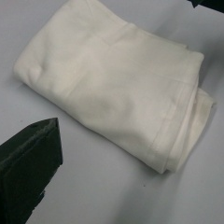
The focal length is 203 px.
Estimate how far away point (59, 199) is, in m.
0.153
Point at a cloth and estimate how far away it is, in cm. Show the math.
Location: (117, 89)
Opposite edges: (43, 27), (203, 127)
Size in the image = √((203 - 43)² + (127 - 27)²) = 189 px
Physical size ≈ 19.3 cm
Depth = focal length · physical size / size in the image = 203 · 19.3 / 189 = 20.7 cm
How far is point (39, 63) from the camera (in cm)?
19.8
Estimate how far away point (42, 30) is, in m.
0.206
